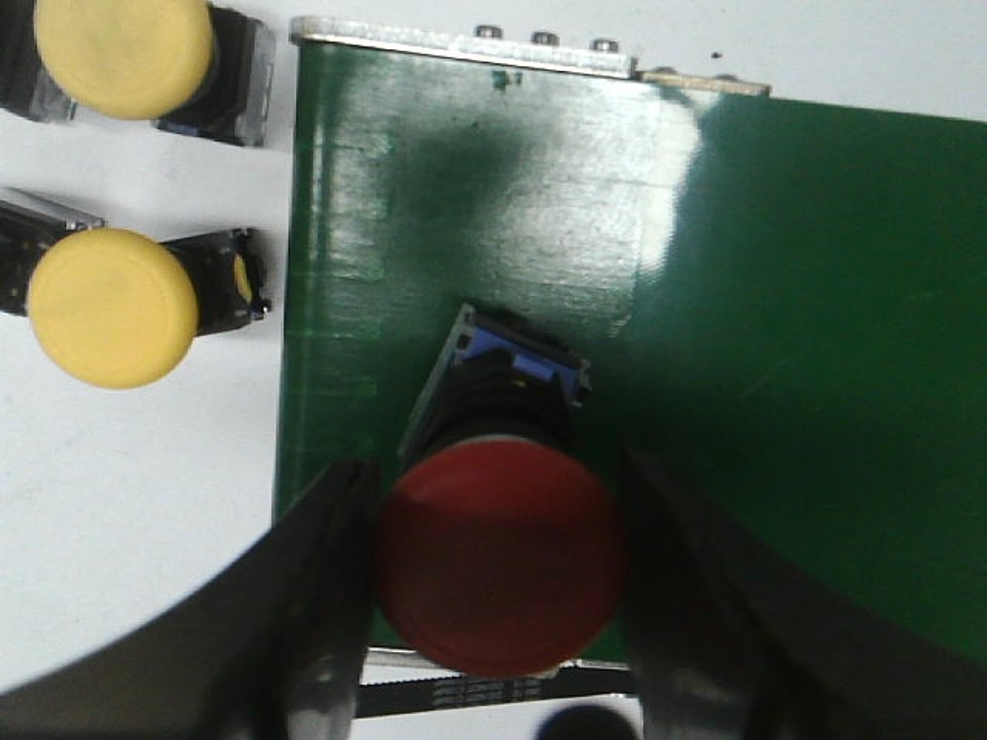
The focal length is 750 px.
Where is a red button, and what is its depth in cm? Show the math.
Pixel: (501, 555)
Edge pixels: (377, 559), (625, 559)
Size in pixels = 625 - 377 = 248 px
True size: about 3.8 cm
Distance = focal length * true size / size in pixels = 750 * 3.8 / 248 = 11.5 cm
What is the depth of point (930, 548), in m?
0.198
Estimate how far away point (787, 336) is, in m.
0.188
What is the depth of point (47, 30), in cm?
16.7
